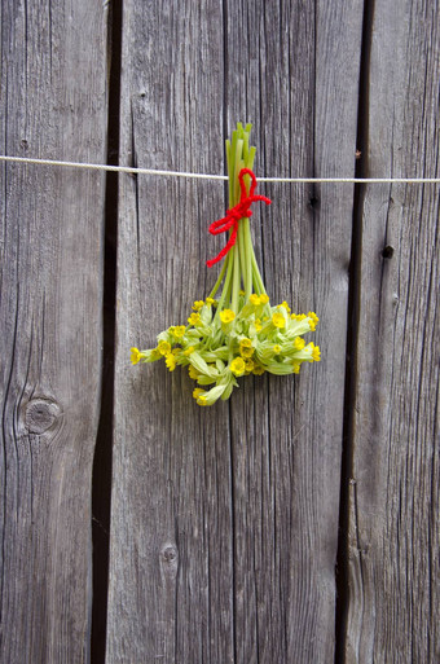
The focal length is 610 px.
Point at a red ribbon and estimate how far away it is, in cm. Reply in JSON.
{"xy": [236, 214], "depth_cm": 41.8}
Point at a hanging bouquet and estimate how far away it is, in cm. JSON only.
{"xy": [237, 307], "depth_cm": 41.7}
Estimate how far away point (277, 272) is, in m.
0.45
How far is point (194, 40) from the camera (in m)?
0.44
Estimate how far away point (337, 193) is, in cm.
45.9
